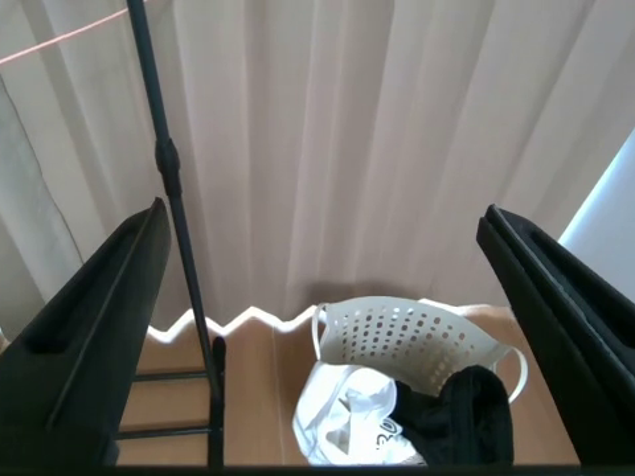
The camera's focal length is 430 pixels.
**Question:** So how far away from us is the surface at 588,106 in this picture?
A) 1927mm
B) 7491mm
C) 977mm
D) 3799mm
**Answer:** C

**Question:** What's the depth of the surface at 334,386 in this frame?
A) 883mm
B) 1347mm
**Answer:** A

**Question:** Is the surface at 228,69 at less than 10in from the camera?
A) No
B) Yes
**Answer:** A

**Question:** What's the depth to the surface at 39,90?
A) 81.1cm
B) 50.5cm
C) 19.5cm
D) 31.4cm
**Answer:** A

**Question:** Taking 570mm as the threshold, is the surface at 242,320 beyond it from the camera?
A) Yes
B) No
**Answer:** A

